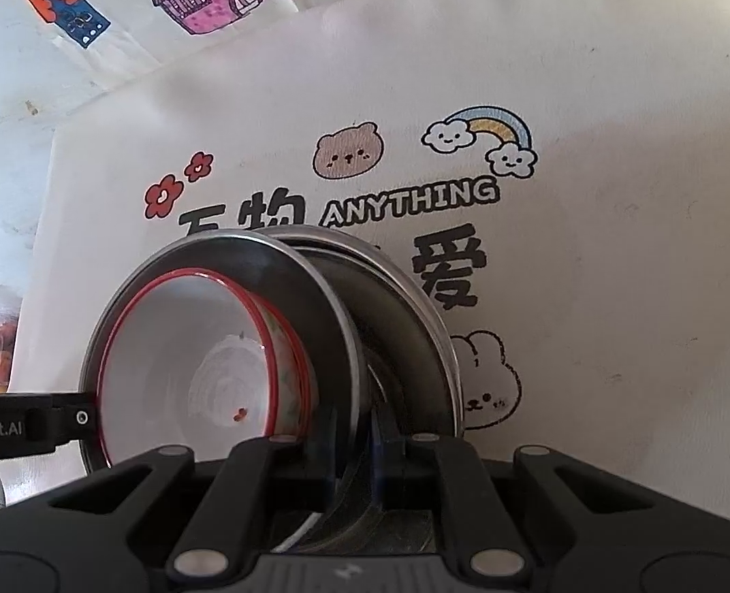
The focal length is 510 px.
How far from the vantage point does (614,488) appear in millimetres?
72

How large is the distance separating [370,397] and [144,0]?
1.035 ft

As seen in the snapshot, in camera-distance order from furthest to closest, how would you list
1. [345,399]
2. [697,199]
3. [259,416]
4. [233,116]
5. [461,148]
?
[233,116] → [461,148] → [697,199] → [259,416] → [345,399]

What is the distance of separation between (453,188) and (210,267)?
0.392 ft

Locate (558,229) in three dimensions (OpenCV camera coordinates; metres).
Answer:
(0.082, -0.029, 0.203)

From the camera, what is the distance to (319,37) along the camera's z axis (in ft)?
0.949

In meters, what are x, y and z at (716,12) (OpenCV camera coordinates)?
(0.198, -0.158, 0.198)

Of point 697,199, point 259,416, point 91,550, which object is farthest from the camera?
point 697,199

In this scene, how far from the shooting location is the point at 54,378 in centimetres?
28.3

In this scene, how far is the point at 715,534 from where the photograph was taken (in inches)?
2.11

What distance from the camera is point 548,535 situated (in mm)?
68

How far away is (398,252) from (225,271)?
91 millimetres

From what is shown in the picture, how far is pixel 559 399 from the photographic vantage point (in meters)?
0.183

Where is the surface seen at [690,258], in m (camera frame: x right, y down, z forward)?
(0.135, -0.016, 0.178)

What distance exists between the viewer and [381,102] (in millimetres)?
256

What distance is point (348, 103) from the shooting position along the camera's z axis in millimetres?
264

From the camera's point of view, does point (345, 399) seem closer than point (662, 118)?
Yes

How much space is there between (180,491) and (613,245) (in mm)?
185

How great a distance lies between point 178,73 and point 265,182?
148 mm

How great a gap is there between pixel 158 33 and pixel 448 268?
279 mm

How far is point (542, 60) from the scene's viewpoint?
0.230 m

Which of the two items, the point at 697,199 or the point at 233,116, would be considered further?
the point at 233,116

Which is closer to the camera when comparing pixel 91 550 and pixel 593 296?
pixel 91 550
